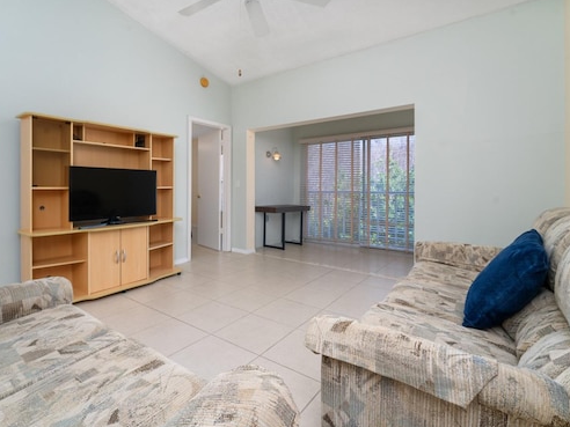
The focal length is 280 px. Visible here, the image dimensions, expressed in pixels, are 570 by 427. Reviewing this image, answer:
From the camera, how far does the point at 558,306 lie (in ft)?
4.13

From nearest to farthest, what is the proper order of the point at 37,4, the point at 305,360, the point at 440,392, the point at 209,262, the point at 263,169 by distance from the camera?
the point at 440,392 → the point at 305,360 → the point at 37,4 → the point at 209,262 → the point at 263,169

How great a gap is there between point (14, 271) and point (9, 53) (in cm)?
216

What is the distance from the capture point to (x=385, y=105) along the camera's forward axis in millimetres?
3670

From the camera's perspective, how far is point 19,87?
101 inches

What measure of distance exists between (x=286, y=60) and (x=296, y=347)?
3828mm

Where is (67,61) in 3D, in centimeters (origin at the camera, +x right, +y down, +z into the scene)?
(-244, -170, 290)

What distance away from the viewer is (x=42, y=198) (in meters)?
2.75

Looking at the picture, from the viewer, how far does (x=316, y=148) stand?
646 centimetres

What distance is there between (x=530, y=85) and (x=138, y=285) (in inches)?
180

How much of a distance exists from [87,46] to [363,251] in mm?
5315

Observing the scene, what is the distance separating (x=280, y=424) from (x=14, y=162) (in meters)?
3.44

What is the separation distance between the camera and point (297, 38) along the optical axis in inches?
143

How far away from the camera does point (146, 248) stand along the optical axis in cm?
333

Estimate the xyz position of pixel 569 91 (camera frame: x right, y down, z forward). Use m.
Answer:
(2.44, -1.06, 2.68)

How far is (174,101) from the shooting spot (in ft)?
13.4

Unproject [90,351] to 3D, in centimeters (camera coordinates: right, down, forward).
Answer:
(-84, 59, 117)

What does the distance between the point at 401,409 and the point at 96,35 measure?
14.4 ft

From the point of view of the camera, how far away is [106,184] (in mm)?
2954

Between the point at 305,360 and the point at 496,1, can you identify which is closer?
the point at 305,360

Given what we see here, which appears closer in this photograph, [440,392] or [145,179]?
[440,392]

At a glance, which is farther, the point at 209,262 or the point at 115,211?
the point at 209,262

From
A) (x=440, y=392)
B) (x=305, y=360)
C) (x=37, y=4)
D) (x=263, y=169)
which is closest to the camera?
(x=440, y=392)
